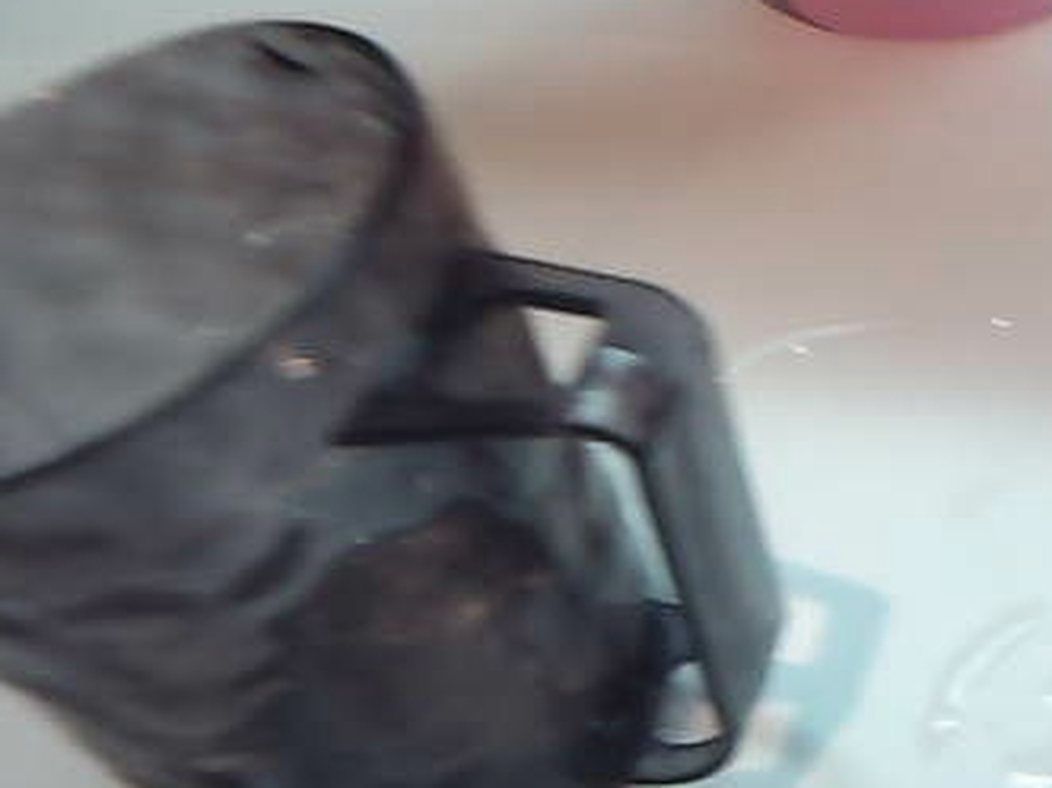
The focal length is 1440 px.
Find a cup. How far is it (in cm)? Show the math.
Location: (281, 627)
Endpoints: (85, 741), (490, 255)
Size in pixels = sqrt((490 - 85)^2 + (741 - 255)^2) = 633 px
Actual size: about 7.2 cm
Distance from the camera = focal length * actual size / size in pixels = 1440 * 7.2 / 633 = 16.4 cm
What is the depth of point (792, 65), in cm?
31.6
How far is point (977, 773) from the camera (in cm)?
18.9
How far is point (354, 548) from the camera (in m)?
0.15
